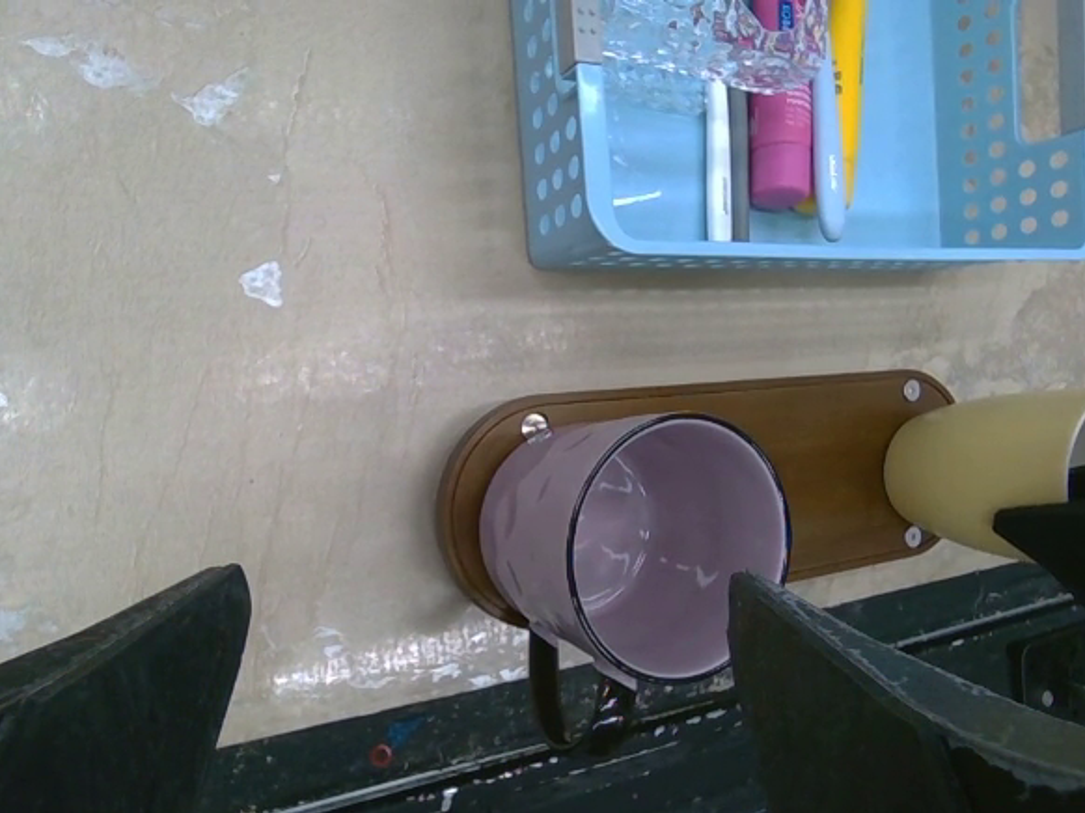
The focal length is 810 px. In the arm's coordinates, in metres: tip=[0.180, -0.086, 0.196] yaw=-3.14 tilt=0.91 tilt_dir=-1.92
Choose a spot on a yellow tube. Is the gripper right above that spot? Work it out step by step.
Yellow tube: at (852, 69)
Going straight down, the gripper lands at: (310, 507)
Offset right in the image ~ 0.251 m
Offset up in the image ~ 0.212 m
Image right, in the arm's axes = (cos(yaw), sin(yaw)) = (cos(-3.14), sin(-3.14)) = (-1.000, -0.002)
Image up, in the arm's axes = (-sin(yaw), cos(yaw)) = (0.002, -1.000)
Move = offset right * image right + offset up * image up = 0.251 * (-1.000, -0.002) + 0.212 * (0.002, -1.000) = (-0.251, -0.213) m
Goal = tip + move = (0.180, -0.086) + (-0.251, -0.213) = (-0.071, -0.299) m
Distance to move = sqrt((-0.251)**2 + (-0.213)**2) = 0.329 m
Lined up (within 0.02 m)? 0.329 >= 0.02, so no
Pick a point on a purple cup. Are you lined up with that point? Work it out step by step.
Purple cup: at (632, 508)
Going straight down, the gripper lands at: (310, 507)
Offset right in the image ~ 0.130 m
Offset up in the image ~ 0.000 m
Image right, in the arm's axes = (cos(yaw), sin(yaw)) = (cos(-3.14), sin(-3.14)) = (-1.000, -0.002)
Image up, in the arm's axes = (-sin(yaw), cos(yaw)) = (0.002, -1.000)
Move = offset right * image right + offset up * image up = 0.130 * (-1.000, -0.002) + 0.000 * (0.002, -1.000) = (-0.130, 0.000) m
Goal = tip + move = (0.180, -0.086) + (-0.130, 0.000) = (0.050, -0.086) m
Distance to move = sqrt((-0.130)**2 + 0.000**2) = 0.130 m
Lined up (within 0.02 m)? 0.130 >= 0.02, so no
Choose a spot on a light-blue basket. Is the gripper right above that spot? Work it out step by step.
Light-blue basket: at (972, 194)
Going straight down, the gripper lands at: (310, 507)
Offset right in the image ~ 0.357 m
Offset up in the image ~ 0.169 m
Image right, in the arm's axes = (cos(yaw), sin(yaw)) = (cos(-3.14), sin(-3.14)) = (-1.000, -0.002)
Image up, in the arm's axes = (-sin(yaw), cos(yaw)) = (0.002, -1.000)
Move = offset right * image right + offset up * image up = 0.357 * (-1.000, -0.002) + 0.169 * (0.002, -1.000) = (-0.357, -0.170) m
Goal = tip + move = (0.180, -0.086) + (-0.357, -0.170) = (-0.177, -0.256) m
Distance to move = sqrt((-0.357)**2 + (-0.170)**2) = 0.395 m
Lined up (within 0.02 m)? 0.395 >= 0.02, so no
